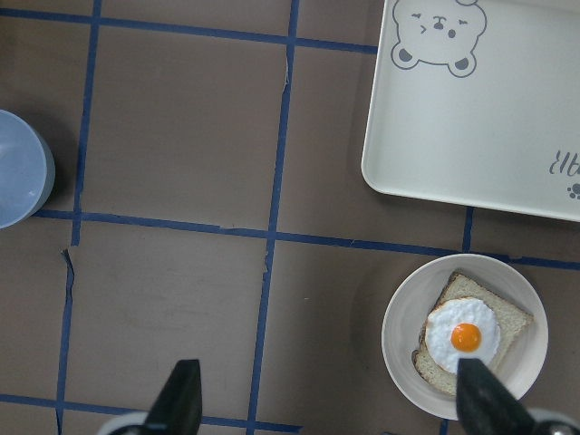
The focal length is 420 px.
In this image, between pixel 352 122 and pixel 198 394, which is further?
pixel 352 122

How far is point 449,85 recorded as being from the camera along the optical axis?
512 millimetres

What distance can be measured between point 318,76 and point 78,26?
0.30 metres

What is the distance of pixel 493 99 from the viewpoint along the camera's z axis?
1.683 feet

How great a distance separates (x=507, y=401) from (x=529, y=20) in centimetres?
54.3

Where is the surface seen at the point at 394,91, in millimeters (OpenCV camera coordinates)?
(124, -156, 512)

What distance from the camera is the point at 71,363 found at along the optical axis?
0.52 meters

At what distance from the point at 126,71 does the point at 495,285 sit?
520mm

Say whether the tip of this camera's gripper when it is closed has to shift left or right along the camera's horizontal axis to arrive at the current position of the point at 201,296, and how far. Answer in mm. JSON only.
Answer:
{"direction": "left", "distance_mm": 125}

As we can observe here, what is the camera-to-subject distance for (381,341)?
1.714 feet

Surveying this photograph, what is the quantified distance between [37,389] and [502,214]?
61.8 cm

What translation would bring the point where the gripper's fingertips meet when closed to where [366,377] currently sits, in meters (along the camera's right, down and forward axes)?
(0.080, 0.140, 0.364)

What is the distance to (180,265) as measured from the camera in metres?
0.52

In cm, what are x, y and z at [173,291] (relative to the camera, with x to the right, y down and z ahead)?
(-14.7, 8.9, 52.0)

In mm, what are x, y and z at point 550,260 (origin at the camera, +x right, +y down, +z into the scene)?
(320, 51, 521)

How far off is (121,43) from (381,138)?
13.27 inches

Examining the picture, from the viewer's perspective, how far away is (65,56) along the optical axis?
0.51m

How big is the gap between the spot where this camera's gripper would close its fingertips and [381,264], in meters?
0.37

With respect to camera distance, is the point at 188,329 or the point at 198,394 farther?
the point at 188,329

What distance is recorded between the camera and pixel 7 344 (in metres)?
0.52

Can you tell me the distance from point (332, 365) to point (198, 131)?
1.092ft

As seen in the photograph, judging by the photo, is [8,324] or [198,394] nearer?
[198,394]

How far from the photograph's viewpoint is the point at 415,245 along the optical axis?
51.9cm

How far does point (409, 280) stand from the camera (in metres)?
0.49

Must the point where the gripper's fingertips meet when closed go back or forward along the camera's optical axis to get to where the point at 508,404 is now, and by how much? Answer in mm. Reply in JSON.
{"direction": "back", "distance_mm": 46}
